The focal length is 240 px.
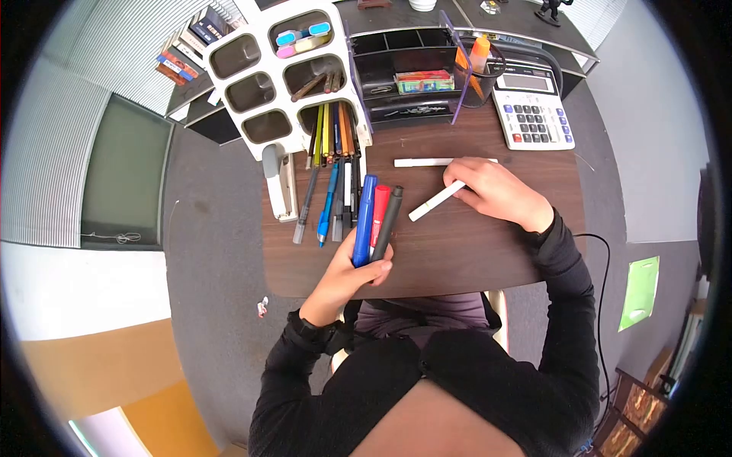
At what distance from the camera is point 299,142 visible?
1.222 feet

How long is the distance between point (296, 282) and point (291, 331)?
90mm

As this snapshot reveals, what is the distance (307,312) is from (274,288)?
0.114 meters

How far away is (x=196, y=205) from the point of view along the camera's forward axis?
140.9 cm

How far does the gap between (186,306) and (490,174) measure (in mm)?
2066

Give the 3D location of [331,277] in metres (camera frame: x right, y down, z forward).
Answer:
(-0.033, 0.070, 0.289)

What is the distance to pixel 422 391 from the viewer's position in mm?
176

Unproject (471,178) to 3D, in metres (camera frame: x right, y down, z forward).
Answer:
(0.138, -0.053, 0.258)

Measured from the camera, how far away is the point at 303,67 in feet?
1.026

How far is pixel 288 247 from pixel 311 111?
0.731 ft

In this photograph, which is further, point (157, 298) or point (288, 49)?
point (157, 298)

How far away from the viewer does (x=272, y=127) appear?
1.268 ft

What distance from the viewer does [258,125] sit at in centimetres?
38.3

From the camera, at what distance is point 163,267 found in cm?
148.9

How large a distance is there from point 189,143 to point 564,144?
7.291 feet

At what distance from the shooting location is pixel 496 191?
9.72 inches

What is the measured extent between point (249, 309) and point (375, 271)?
4.194 feet

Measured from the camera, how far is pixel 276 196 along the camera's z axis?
0.349 meters

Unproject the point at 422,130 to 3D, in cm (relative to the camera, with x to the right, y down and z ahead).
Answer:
(10.4, -14.7, 34.6)
